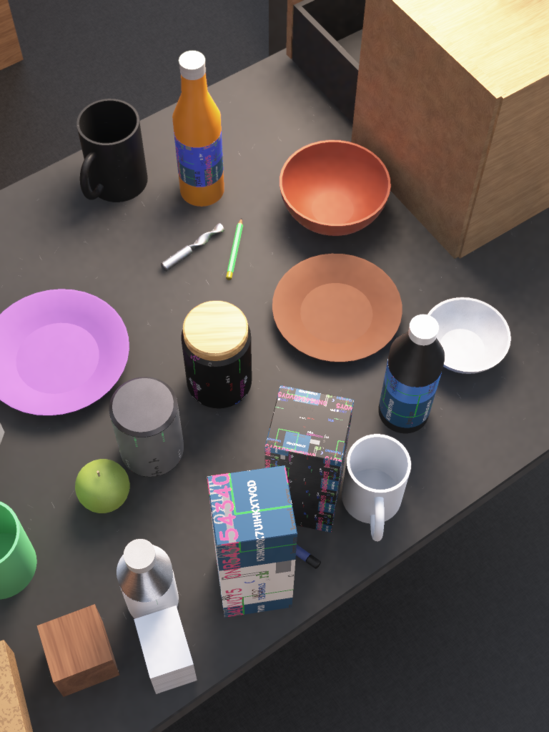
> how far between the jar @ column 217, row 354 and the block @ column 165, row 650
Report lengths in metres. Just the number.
0.32
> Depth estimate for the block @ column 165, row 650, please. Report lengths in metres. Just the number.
1.04
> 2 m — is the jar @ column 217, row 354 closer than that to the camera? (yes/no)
yes
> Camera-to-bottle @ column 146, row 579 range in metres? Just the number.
1.01
